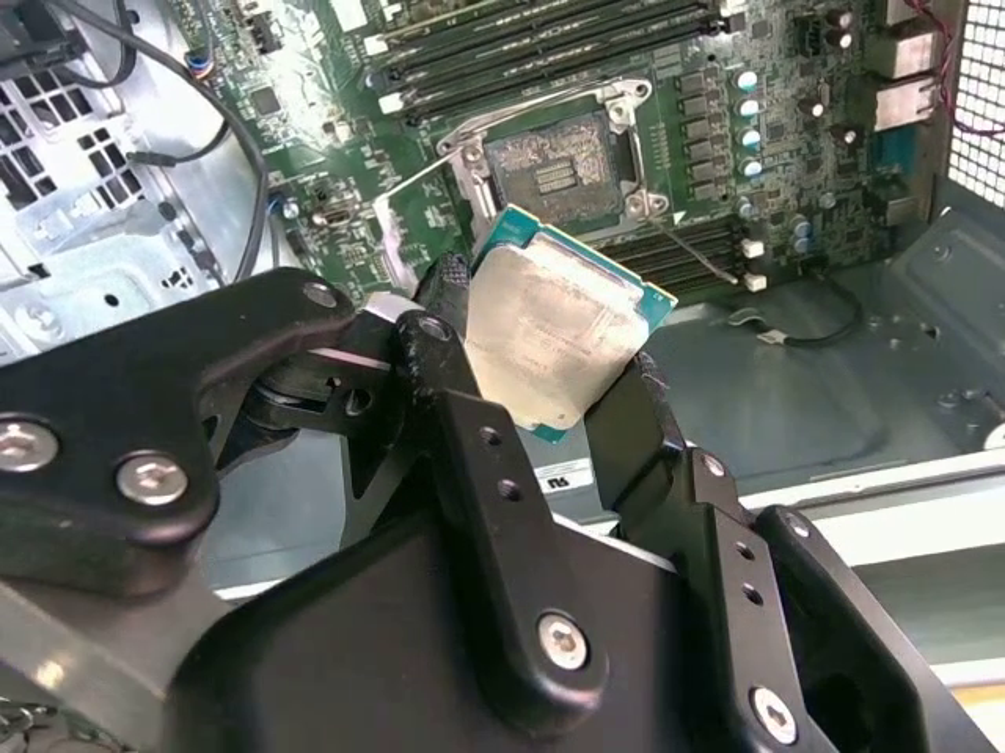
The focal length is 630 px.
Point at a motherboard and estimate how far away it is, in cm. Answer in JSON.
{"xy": [727, 145], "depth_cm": 29.4}
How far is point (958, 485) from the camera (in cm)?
21.7
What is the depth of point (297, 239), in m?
0.325
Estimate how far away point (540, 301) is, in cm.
13.8
